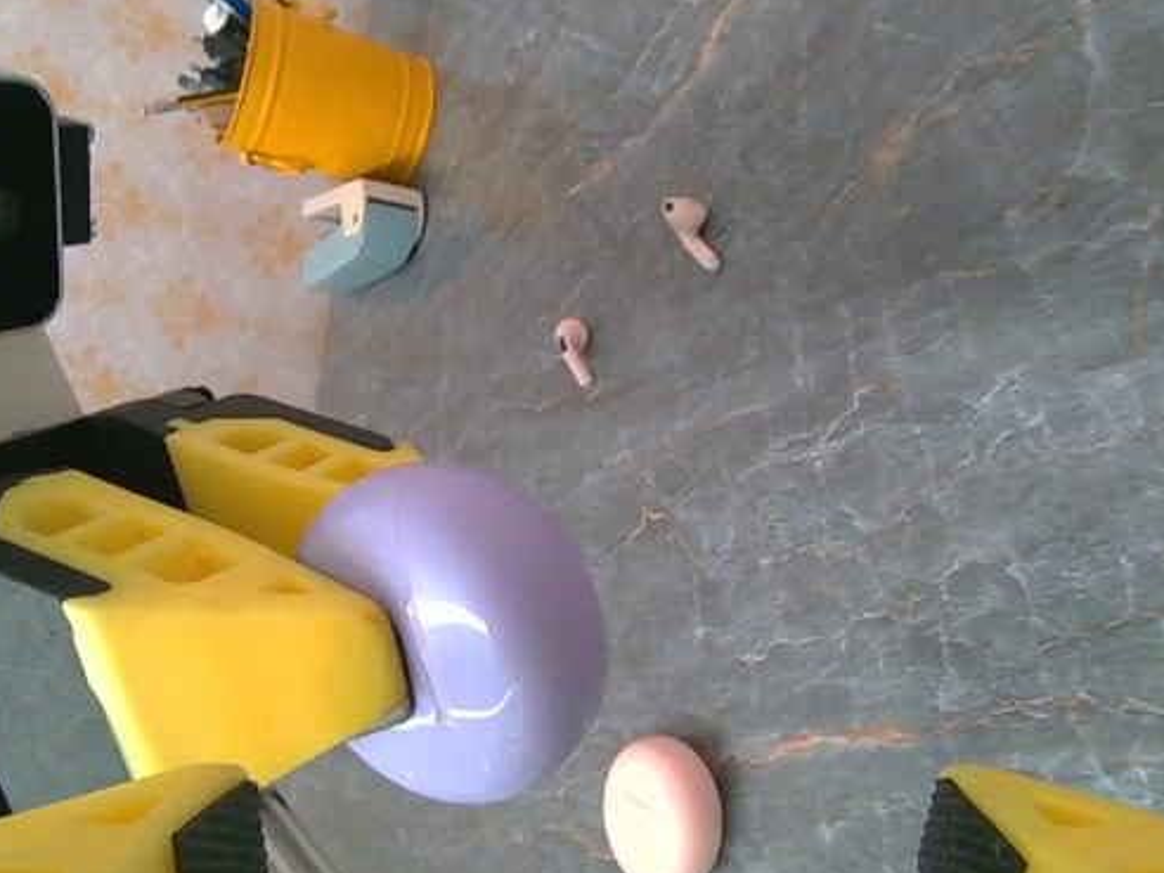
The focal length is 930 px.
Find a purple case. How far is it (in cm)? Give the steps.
Position in the image: (462, 635)
Opposite edges: (419, 463), (507, 797)
Size in the image = √((507 - 419)² + (797 - 463)²) = 345 px
Actual size ≈ 4.7 cm
Depth = focal length × actual size / size in the image = 930 × 4.7 / 345 = 12.7 cm
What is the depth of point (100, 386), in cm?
71.3
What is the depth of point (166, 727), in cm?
11.5
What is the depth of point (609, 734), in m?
0.355
